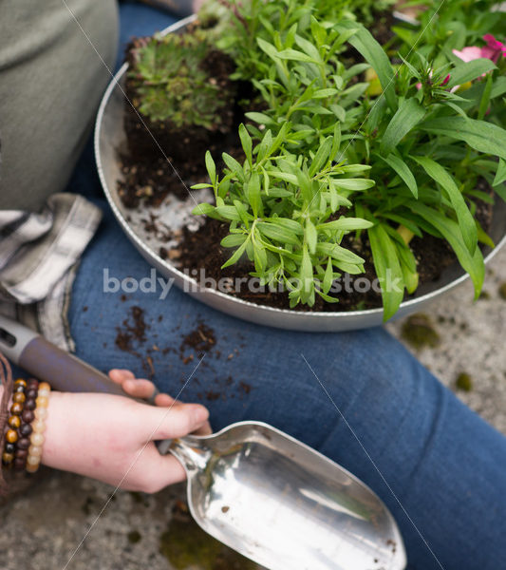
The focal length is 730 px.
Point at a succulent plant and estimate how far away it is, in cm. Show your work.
Location: (177, 80)
Opposite edges: (140, 39), (218, 128)
Size in the image = sqrt((218 - 140)**2 + (128 - 39)**2) = 118 px
True size ~ 8.6 cm
Depth = focal length * true size / size in the image = 730 * 8.6 / 118 = 53.2 cm
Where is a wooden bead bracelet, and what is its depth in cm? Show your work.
Location: (38, 427)
Opposite edges: (31, 472), (46, 382)
Size in the image = sqrt((46 - 31)**2 + (472 - 382)**2) = 91 px
True size ~ 6.5 cm
Depth = focal length * true size / size in the image = 730 * 6.5 / 91 = 52.1 cm
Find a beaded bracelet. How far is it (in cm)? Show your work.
Location: (27, 425)
Opposite edges: (18, 470), (33, 378)
Size in the image = sqrt((33 - 18)**2 + (470 - 378)**2) = 93 px
True size ~ 6.6 cm
Depth = focal length * true size / size in the image = 730 * 6.6 / 93 = 51.8 cm
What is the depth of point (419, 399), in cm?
56.6
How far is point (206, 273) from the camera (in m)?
0.495
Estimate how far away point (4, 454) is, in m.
0.510
